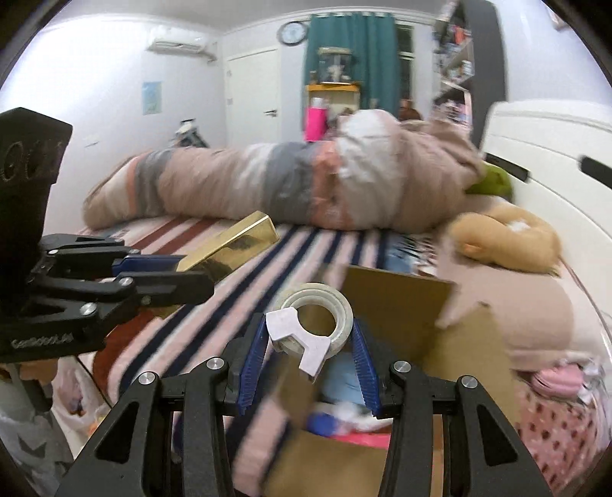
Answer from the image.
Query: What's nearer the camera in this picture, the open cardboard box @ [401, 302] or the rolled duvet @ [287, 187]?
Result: the open cardboard box
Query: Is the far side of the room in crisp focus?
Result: No, the background looks soft and blurry.
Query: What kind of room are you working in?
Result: It looks like a bedroom, with a bed covered in striped bedding.
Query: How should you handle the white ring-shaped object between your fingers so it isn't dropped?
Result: Keep a steady, gentle grip.
